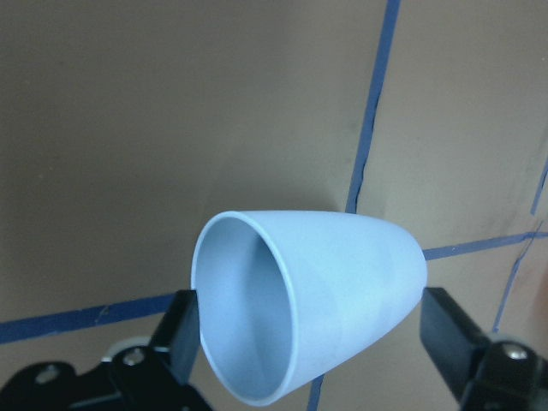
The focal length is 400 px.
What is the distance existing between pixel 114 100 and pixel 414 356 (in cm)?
31.5

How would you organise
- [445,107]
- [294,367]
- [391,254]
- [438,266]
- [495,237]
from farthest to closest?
[495,237]
[438,266]
[445,107]
[391,254]
[294,367]

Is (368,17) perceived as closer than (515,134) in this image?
Yes

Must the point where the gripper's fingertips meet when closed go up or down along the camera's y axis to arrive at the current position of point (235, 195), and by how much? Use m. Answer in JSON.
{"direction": "up", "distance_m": 0.043}

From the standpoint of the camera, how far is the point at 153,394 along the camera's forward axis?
3.36 inches

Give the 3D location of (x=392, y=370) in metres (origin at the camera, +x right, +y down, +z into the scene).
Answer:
(0.093, 0.139, 0.334)

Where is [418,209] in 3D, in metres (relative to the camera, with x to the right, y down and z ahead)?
(0.099, 0.004, 0.288)

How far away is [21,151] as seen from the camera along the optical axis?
14.7 cm

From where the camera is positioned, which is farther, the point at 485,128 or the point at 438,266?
the point at 438,266

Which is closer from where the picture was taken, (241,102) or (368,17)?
(241,102)

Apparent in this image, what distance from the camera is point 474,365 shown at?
97 millimetres

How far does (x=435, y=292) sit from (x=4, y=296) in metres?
0.163

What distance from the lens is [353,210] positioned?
0.252 meters

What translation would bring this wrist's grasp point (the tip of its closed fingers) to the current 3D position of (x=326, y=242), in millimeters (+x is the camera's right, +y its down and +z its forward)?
(8, -22, 9)

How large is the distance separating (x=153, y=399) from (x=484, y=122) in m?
0.299

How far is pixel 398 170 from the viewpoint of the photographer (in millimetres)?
264

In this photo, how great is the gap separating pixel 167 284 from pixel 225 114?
0.087m

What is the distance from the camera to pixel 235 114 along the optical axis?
7.43 inches

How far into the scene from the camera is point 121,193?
0.561ft

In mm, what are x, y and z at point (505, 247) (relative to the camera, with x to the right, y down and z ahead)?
(213, 41, 380)

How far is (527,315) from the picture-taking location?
462 millimetres

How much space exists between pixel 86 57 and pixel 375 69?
150 mm

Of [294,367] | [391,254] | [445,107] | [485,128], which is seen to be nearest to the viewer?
[294,367]

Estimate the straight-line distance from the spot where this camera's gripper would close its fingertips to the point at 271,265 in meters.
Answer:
0.053

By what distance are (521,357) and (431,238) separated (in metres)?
0.216

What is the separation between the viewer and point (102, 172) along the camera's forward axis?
0.164 meters

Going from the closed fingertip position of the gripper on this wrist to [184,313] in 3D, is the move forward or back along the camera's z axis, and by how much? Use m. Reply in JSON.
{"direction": "back", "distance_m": 0.032}
